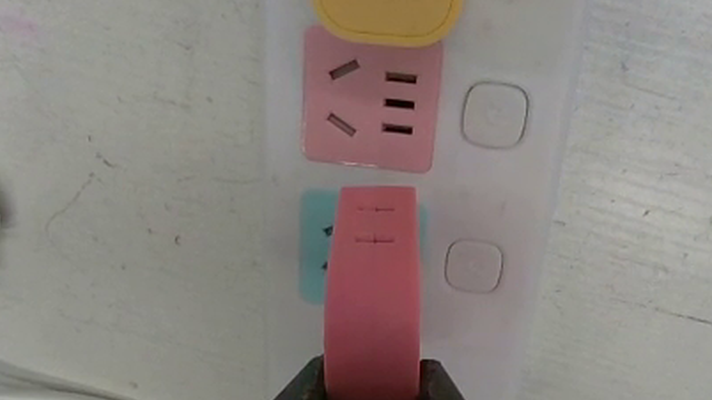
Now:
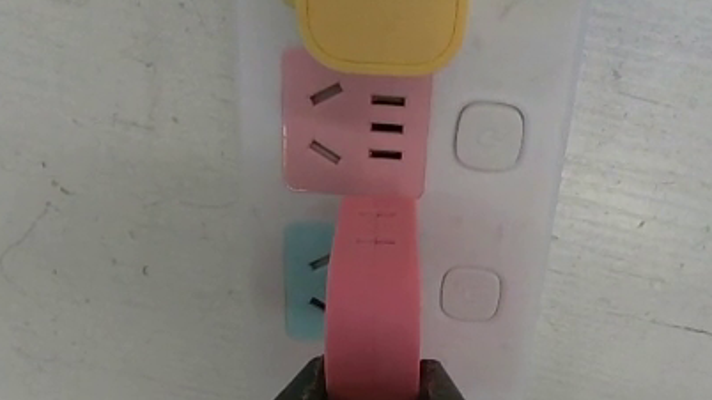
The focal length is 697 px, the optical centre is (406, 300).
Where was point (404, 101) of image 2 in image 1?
[416, 79]
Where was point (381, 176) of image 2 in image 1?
[393, 149]
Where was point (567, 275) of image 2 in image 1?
[573, 259]
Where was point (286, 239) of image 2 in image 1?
[303, 210]
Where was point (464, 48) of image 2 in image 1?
[473, 33]
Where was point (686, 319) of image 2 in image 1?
[689, 308]
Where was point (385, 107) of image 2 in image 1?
[398, 83]
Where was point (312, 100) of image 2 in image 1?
[331, 75]
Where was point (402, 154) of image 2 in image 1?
[413, 130]
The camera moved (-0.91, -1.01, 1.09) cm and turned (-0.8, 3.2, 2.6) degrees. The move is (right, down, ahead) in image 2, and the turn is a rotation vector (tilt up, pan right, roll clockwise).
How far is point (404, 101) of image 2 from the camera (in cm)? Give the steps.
In image 1: (416, 79)
Lens distortion: small
Without the rotation = (416, 79) rotated by (0.8, -3.2, -2.6) degrees = (367, 69)
Shift in x = 367 - 404 = -37 px
Pixels from centre = 367 - 406 = -39 px
Depth = (focal length * move right - pixels from centre * move ahead) / shift = (697 * (-0.91) - (-39) * 1.09) / (-37) = (-634.27 - (-42.51)) / (-37) = -591.76 / (-37) = 16.0 cm
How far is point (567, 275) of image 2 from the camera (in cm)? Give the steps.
In image 1: (573, 259)
Lens distortion: small
Without the rotation = (573, 259) rotated by (0.8, -3.2, -2.6) degrees = (530, 243)
Shift in x = 530 - 567 = -37 px
Pixels from centre = 530 - 406 = 124 px
Depth = (focal length * move right - pixels from centre * move ahead) / shift = (697 * (-0.91) - 124 * 1.09) / (-37) = (-634.27 - 135.16) / (-37) = -769.43 / (-37) = 20.8 cm
